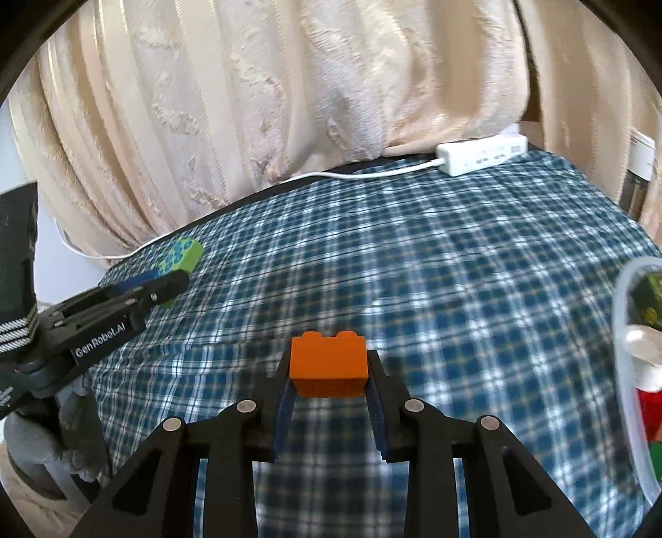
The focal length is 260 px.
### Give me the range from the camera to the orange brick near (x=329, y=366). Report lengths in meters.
0.095

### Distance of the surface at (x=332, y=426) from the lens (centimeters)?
14.4

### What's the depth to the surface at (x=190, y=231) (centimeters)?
46.9

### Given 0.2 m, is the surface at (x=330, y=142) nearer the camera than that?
no

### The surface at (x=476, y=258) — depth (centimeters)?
19.8

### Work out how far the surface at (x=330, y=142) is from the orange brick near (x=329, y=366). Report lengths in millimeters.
386

